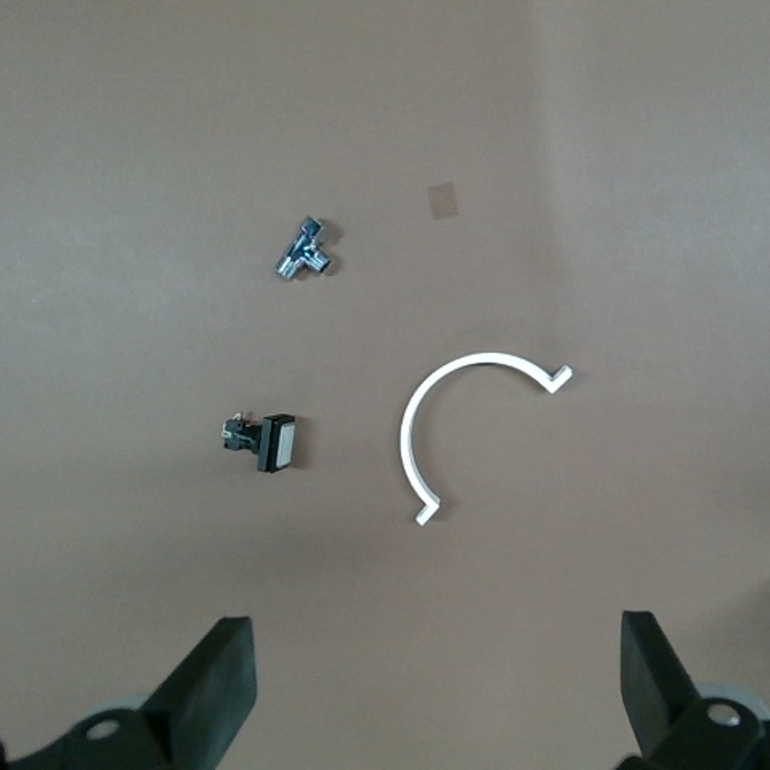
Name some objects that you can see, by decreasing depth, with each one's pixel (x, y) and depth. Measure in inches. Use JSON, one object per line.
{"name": "white curved plastic piece", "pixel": [554, 382], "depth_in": 22.2}
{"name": "metal T-shaped connector", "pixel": [303, 252], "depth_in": 21.9}

